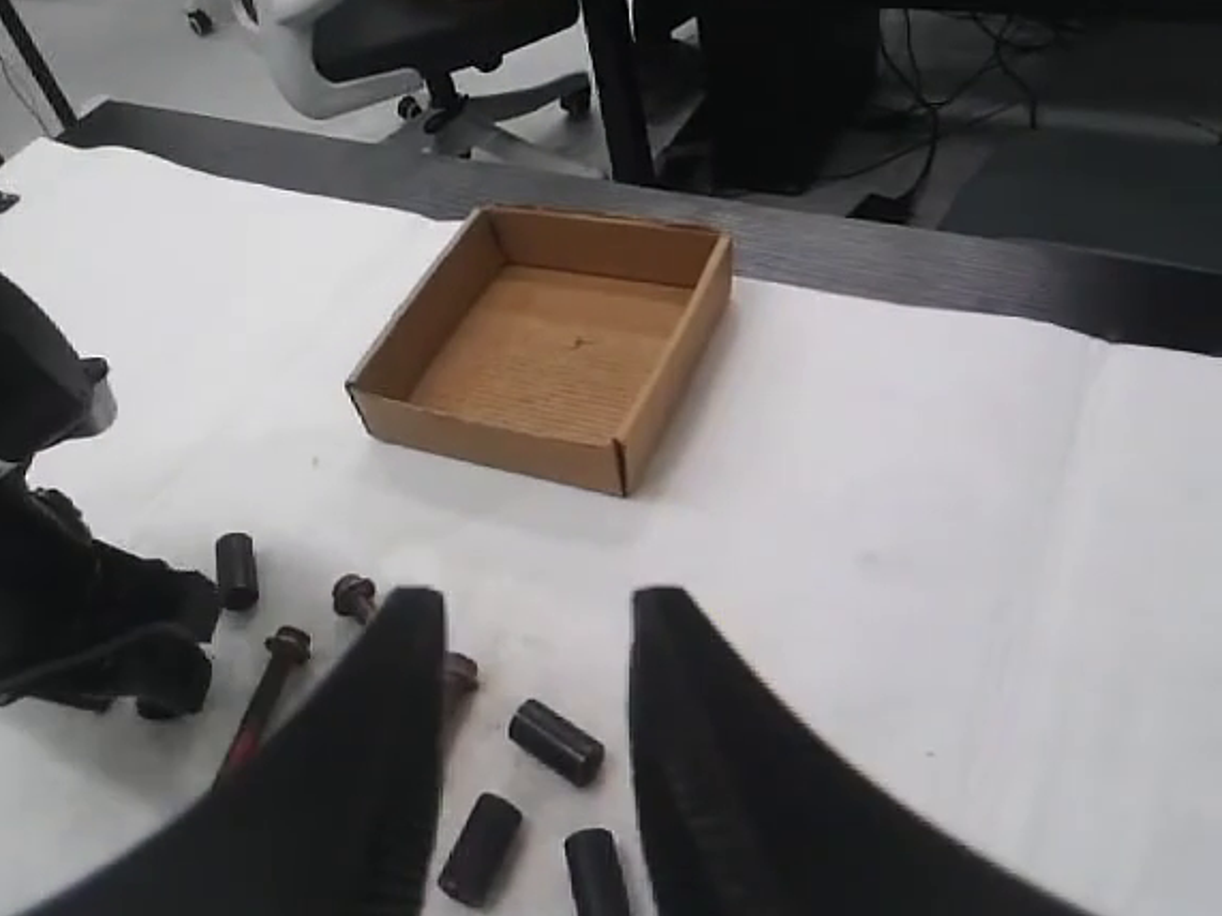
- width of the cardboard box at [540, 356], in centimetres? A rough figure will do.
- About 16 centimeters, judging by the image.
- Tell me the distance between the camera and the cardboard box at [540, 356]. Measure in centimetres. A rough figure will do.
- 57 centimeters or so.
